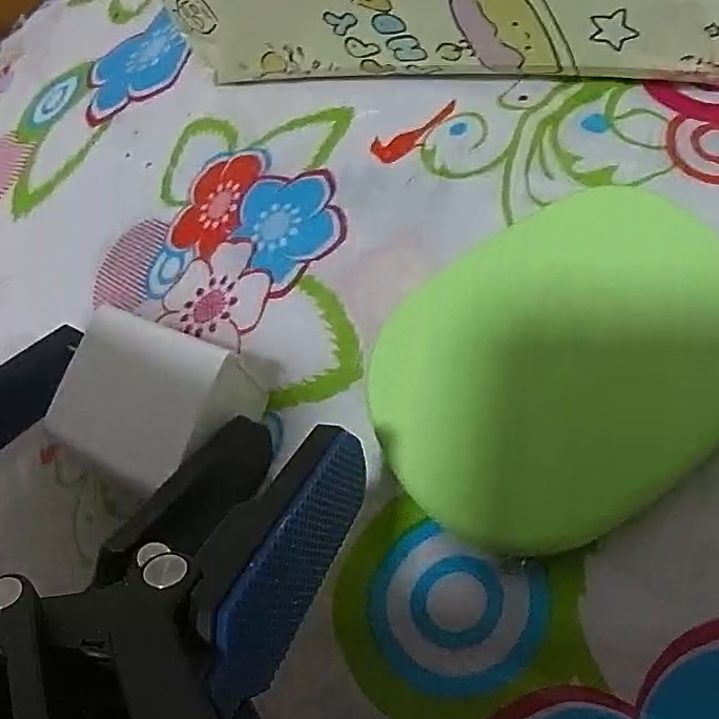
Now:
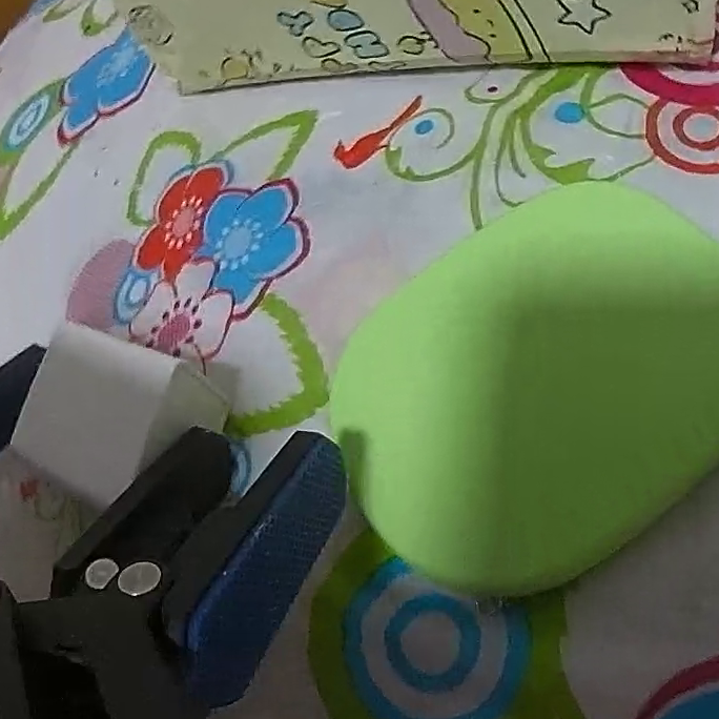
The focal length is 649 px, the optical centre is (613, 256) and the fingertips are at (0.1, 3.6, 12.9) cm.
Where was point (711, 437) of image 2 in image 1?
[718, 419]
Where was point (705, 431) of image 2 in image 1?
[713, 414]
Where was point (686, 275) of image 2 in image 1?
[698, 276]
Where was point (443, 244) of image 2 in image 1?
[475, 238]
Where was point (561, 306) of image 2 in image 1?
[582, 300]
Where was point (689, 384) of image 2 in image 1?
[700, 370]
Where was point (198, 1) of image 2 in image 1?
out of view
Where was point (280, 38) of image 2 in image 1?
[322, 36]
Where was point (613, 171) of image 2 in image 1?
[635, 178]
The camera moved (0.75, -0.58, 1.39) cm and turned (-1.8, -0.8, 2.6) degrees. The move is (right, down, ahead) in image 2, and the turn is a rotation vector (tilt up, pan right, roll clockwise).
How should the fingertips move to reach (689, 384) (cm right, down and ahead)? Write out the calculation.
In image 1: (700, 370)
Lens distortion: small
With the camera's turn undone = (700, 370) rotated by (1.8, 0.8, -2.6) degrees = (713, 345)
Disparity in y = 345 − 384 = -39 px
Pixels from centre = 345 − 256 = 89 px
Depth = (focal length × move down − pixels from centre × move ahead) ÷ disparity = (649 × (-0.58) − 89 × 1.39) ÷ (-39) = (-376.42 − 123.71) ÷ (-39) = -500.13 ÷ (-39) = 12.8 cm
Right of the camera = (x − centre x) × depth ÷ focal length = (689 − 613) × 12.8 ÷ 649 = 1.5 cm
Down from the camera = (y − centre y) × depth ÷ focal length = (384 − 256) × 12.8 ÷ 649 = 2.5 cm
From the fingertips = (right, down, depth) − fingertips = (1.5, 2.5, 12.8) − (0.1, 3.6, 12.9) = (1.4, -1.1, -0.1) cm
Between the fingers? maybe
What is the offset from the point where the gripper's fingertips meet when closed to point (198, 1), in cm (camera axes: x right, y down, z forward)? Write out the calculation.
In image 1: out of view, so can't triangulate
Estimated depth ≈ 15.6 cm
Right of the camera ≈ -12.6 cm
Down from the camera ≈ -7.8 cm
From the fingertips = (right, down, depth) − fingertips = (-12.6, -7.8, 15.6) − (0.1, 3.6, 12.9) = (-12.7, -11.4, 2.7) cm
Between the fingers? no
